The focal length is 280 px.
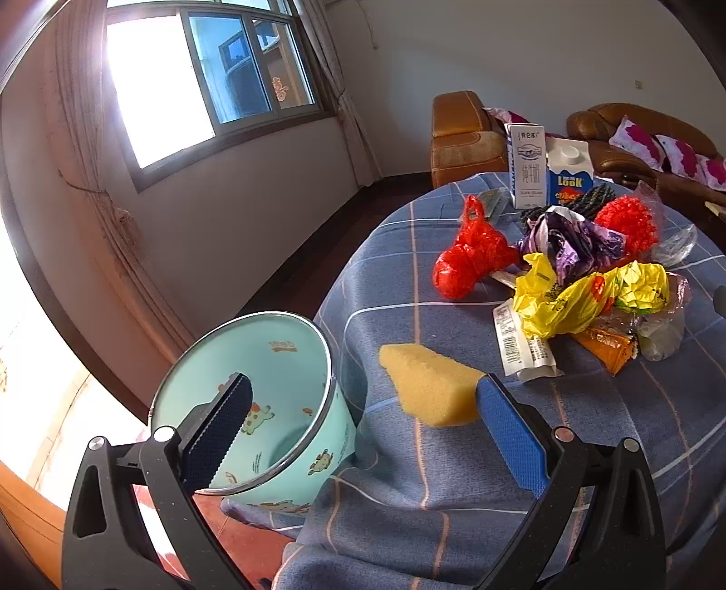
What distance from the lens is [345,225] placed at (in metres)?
2.156

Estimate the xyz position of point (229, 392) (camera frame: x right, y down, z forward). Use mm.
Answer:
(-49, 34, 90)

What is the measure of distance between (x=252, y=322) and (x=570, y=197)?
0.465 metres

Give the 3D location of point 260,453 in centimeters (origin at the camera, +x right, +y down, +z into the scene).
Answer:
(-16.2, 24.3, 37.1)

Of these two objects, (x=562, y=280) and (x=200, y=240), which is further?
(x=200, y=240)

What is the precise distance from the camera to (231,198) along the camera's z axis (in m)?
1.224

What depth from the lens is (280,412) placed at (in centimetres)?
39.9

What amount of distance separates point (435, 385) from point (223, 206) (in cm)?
136.3

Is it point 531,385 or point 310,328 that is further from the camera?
point 310,328

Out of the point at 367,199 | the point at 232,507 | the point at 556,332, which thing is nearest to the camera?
the point at 556,332

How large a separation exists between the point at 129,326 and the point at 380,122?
2.473 metres

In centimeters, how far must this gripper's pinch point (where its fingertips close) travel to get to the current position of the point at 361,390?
12.1

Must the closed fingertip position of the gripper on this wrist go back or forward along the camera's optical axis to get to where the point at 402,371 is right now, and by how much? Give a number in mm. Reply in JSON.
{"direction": "forward", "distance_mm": 29}

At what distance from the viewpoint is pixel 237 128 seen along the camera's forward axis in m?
1.242

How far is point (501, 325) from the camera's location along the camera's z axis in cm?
18.6

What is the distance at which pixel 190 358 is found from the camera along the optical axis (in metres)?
0.294

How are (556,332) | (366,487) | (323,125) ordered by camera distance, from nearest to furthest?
(556,332), (366,487), (323,125)

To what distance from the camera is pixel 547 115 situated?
167.2cm

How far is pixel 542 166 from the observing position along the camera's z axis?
309 millimetres

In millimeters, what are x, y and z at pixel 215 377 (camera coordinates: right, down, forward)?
(-197, 105, 325)

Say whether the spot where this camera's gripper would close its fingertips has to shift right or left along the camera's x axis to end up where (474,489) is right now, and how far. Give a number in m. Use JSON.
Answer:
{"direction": "right", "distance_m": 0.058}

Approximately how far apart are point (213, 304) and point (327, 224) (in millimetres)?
1105

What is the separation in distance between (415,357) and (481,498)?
3.58 inches

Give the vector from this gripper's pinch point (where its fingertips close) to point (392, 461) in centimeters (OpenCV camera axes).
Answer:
(2.0, 7.5, 3.4)

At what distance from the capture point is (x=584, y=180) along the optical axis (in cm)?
27.4

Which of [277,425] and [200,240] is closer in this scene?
[277,425]

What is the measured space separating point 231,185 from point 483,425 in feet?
4.763
